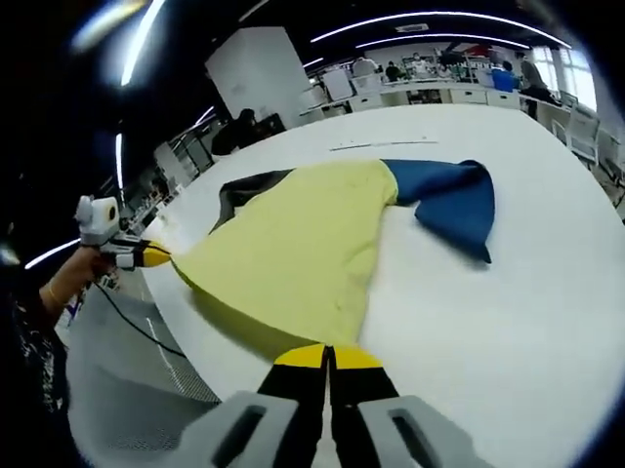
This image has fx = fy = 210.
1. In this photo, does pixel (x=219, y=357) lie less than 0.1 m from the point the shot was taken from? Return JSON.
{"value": false}
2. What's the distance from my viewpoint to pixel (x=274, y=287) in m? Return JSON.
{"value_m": 0.215}
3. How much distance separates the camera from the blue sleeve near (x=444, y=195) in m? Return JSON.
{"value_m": 0.239}
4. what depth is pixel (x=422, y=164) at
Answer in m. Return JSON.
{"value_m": 0.300}
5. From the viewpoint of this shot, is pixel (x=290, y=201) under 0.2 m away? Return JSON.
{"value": false}
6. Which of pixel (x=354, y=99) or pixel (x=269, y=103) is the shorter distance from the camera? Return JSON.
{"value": "pixel (x=354, y=99)"}
